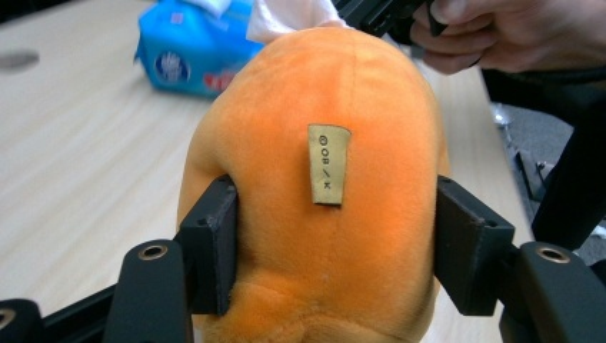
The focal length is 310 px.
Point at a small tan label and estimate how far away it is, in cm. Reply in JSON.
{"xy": [328, 165], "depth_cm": 7.5}
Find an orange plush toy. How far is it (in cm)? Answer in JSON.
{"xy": [315, 186], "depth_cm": 7.4}
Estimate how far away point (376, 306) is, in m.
0.072
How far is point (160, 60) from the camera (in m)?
0.279
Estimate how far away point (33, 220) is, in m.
0.194
